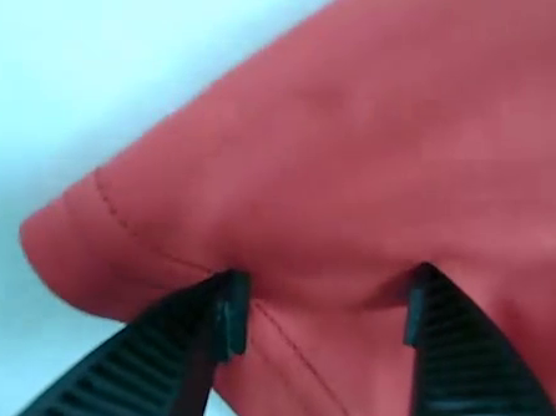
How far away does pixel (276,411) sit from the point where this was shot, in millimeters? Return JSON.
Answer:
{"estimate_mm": 144}
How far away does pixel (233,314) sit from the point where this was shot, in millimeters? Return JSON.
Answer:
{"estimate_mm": 119}
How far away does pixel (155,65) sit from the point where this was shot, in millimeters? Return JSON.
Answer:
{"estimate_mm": 96}
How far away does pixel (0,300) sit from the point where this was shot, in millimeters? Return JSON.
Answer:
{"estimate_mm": 117}
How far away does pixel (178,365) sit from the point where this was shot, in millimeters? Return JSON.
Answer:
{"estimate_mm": 97}
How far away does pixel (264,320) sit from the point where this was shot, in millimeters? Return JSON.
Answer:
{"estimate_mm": 134}
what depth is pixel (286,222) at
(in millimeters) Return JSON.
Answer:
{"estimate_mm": 120}
